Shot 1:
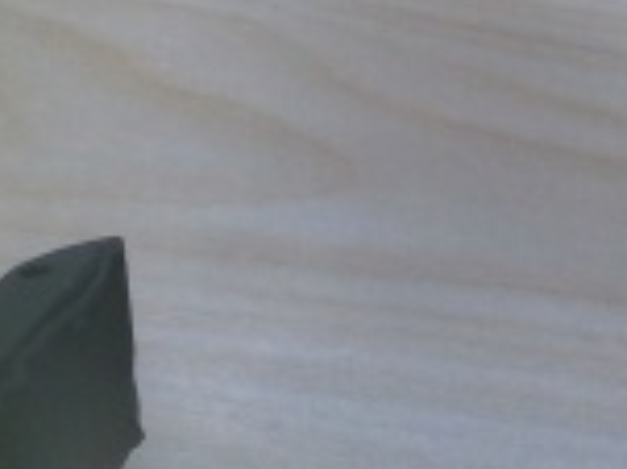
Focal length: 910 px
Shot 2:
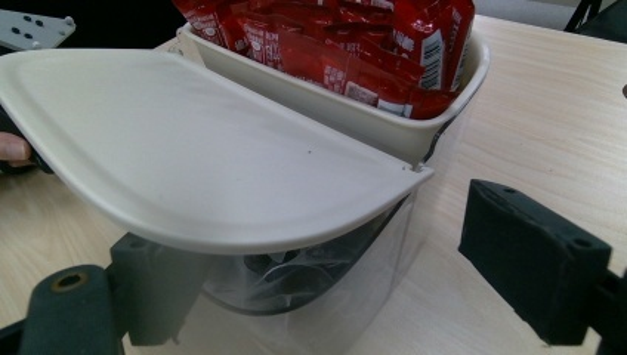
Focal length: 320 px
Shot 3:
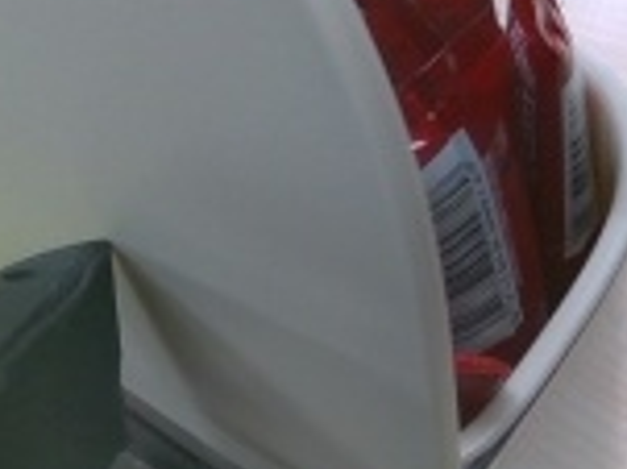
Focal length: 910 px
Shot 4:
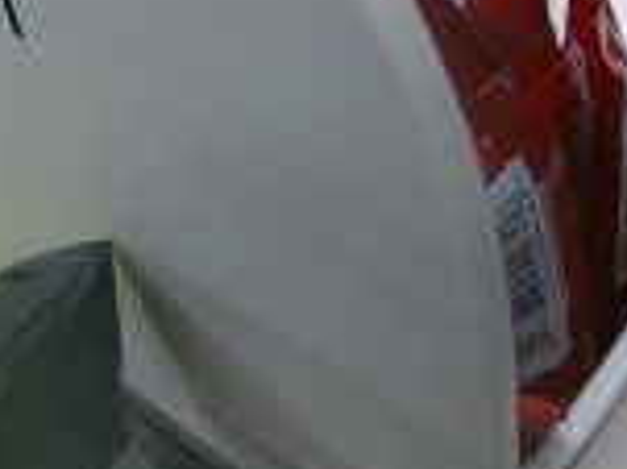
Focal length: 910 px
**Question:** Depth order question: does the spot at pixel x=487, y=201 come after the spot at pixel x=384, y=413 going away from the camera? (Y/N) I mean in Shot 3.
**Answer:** Y

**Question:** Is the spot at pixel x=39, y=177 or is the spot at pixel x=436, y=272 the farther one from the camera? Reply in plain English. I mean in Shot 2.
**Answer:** The spot at pixel x=39, y=177, it's more distant.

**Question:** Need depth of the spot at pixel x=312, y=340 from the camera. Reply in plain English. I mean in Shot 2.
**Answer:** Roughly 14.8 cm.

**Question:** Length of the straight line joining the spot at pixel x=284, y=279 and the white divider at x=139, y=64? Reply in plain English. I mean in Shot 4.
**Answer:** Approximately 2.1 cm.

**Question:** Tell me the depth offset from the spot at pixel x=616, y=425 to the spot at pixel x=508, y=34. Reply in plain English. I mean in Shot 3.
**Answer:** -2.1 cm.

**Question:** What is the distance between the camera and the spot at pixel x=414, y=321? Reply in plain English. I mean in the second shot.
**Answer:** I'd estimate 19.4 cm.

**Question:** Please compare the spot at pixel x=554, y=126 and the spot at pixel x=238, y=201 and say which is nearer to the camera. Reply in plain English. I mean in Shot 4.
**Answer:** Looks like the spot at pixel x=238, y=201.

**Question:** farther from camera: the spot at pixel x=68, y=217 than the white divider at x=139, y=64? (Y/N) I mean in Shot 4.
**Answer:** Y

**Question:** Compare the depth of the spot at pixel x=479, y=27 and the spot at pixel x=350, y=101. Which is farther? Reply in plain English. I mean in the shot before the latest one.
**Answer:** The spot at pixel x=479, y=27 is the farther one.

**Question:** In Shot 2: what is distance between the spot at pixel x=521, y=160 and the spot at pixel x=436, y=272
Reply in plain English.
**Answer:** Estimated: 12.7 cm.

